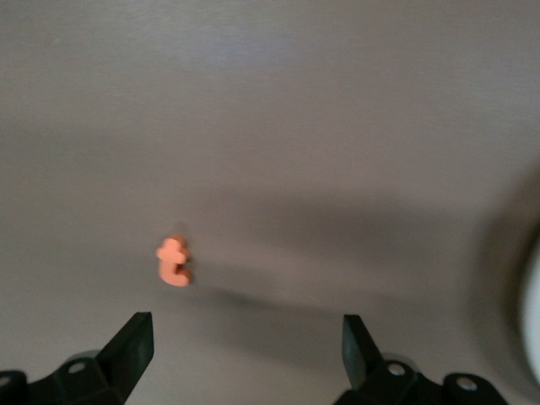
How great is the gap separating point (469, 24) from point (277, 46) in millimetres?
98

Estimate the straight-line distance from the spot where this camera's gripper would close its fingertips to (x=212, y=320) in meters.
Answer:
0.06

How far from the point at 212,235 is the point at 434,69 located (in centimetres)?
15.4

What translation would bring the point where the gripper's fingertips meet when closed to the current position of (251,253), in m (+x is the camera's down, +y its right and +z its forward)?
(-0.029, -0.002, 0.037)

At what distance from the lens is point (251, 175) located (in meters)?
0.19

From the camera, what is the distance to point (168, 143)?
18.7cm

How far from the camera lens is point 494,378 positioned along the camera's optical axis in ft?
0.69

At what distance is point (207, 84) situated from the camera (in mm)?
178

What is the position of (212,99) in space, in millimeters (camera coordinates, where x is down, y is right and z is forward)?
(-57, -33, 179)

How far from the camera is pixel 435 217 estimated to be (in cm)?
18.9

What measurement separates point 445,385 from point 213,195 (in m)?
0.14

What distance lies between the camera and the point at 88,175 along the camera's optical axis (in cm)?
19.3

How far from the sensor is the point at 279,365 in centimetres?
22.0

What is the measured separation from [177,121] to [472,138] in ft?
0.54

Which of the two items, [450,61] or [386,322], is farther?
[386,322]

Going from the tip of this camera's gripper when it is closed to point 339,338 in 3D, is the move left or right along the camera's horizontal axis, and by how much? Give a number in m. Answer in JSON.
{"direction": "right", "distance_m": 0.055}

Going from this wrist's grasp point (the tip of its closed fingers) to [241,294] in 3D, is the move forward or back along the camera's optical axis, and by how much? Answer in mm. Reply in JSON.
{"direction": "forward", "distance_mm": 44}

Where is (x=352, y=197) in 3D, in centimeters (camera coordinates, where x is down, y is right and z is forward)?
(-0.4, 4.6, 18.9)

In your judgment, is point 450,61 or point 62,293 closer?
point 450,61

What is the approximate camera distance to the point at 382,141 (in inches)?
7.11

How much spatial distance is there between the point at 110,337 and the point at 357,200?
18.7 centimetres

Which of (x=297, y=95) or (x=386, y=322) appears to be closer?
(x=297, y=95)

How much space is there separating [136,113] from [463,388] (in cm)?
19.1

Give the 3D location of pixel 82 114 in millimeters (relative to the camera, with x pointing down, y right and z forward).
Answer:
(-51, -108, 185)

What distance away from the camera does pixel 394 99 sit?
0.573ft
